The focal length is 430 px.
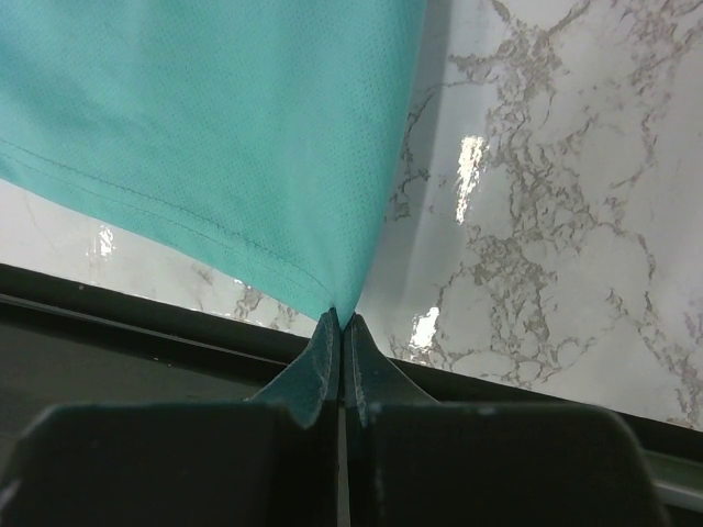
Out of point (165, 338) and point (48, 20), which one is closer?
point (48, 20)

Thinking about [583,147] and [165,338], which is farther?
[165,338]

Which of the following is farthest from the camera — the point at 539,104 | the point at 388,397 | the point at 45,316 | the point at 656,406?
the point at 45,316

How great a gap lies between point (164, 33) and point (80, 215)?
3.20 inches

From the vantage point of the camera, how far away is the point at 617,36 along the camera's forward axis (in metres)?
0.129

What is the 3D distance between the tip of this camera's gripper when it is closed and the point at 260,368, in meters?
0.058

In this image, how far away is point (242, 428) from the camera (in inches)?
1.31

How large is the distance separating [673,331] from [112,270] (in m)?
0.222

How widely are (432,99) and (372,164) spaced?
1.25 inches

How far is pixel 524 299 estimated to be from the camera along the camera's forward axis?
6.29 inches

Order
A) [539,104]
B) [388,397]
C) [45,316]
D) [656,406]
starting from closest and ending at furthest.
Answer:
[388,397], [539,104], [656,406], [45,316]

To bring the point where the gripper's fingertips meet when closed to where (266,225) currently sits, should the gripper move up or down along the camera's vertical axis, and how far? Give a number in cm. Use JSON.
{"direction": "up", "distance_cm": 3.5}

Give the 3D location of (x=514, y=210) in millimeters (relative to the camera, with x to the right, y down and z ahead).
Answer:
(58, -19, 150)

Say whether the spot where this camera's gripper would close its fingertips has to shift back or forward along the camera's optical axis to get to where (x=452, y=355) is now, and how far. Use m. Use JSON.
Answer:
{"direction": "forward", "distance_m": 0.023}

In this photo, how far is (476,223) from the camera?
15.3cm

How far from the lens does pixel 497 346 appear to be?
0.168 meters

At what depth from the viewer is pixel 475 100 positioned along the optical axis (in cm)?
14.0

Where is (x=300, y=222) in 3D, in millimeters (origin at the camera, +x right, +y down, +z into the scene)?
(-18, -15, 153)

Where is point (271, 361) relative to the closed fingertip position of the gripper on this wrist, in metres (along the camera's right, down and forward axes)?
(-0.032, 0.021, 0.036)

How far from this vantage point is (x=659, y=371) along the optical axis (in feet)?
0.531

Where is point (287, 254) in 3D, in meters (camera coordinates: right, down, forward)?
(-0.023, -0.004, 0.161)

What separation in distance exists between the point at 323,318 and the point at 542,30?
11.3 centimetres

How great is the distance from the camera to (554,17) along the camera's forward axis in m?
0.129

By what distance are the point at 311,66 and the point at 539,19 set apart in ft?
0.235

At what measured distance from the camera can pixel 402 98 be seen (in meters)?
0.131

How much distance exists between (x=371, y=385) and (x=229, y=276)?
0.345 ft

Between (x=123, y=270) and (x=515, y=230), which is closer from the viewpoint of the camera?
(x=515, y=230)
